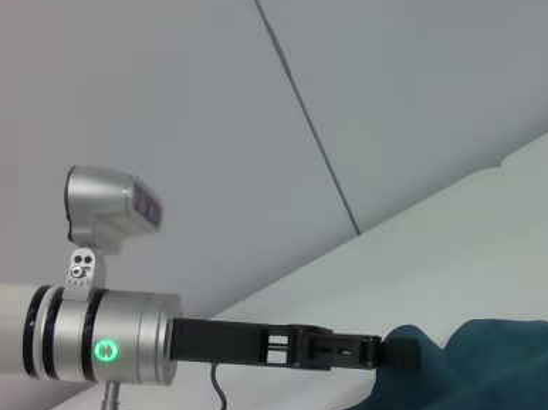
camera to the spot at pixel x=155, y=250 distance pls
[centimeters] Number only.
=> 85.9
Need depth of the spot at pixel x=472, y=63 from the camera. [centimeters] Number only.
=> 90.7
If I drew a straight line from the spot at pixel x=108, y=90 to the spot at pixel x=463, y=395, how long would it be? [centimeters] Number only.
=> 45.7
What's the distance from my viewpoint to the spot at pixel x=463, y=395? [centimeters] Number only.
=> 51.5
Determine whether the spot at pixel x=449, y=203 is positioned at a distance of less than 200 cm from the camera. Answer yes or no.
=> Yes
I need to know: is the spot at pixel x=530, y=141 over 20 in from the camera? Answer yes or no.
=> Yes
